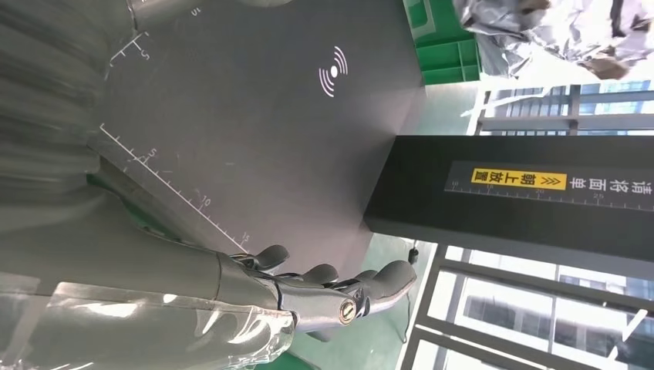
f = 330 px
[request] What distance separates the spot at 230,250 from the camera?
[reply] About 21.8 cm
